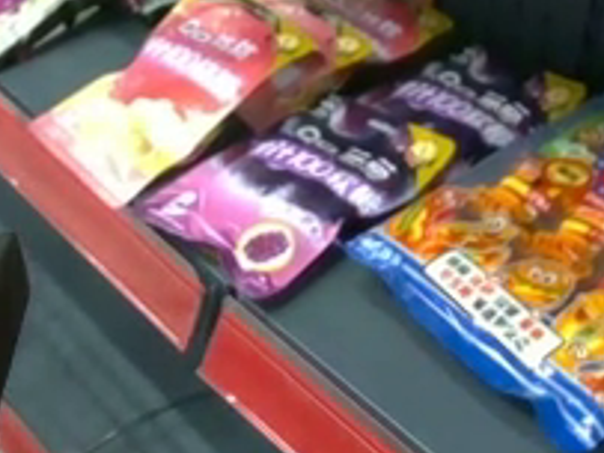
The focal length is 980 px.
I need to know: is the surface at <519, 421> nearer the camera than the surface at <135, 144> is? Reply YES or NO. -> YES
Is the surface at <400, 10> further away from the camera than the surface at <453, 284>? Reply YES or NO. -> YES
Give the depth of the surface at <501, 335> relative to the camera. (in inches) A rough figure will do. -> 17 inches
